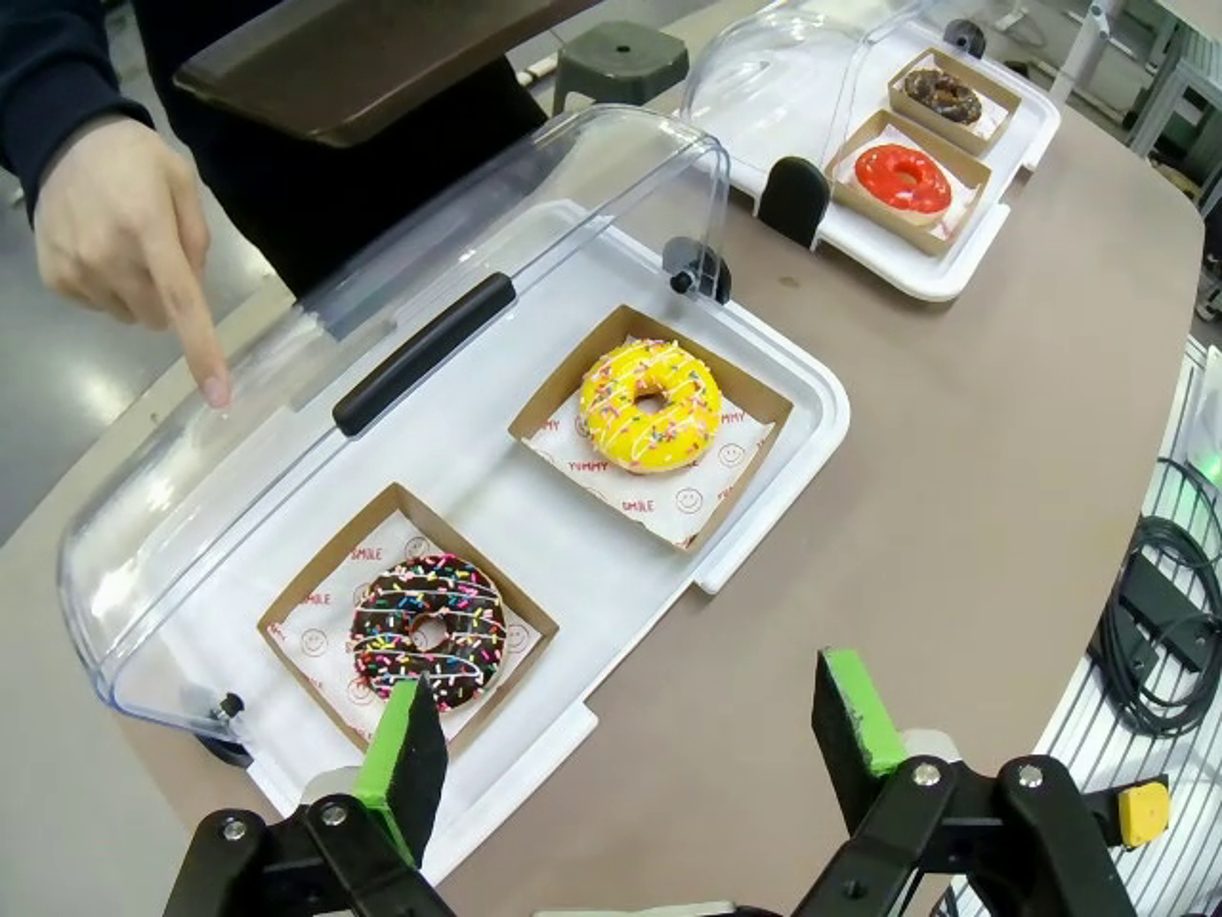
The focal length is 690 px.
Which way, right or left in the image, would the yellow donut at pixel (646, 444) be shoved if the sprinkled chocolate donut at pixel (447, 591) were pushed straight into it?
right
If the image is revealed gradually from the bottom up, which of the sprinkled chocolate donut at pixel (447, 591) or the yellow donut at pixel (646, 444) appears first?
the sprinkled chocolate donut
An instruction says 'move ___ from the sprinkled chocolate donut at pixel (447, 591) to reach the yellow donut at pixel (646, 444)' in the camera's view. Which word would make it wrong, left or right?
left
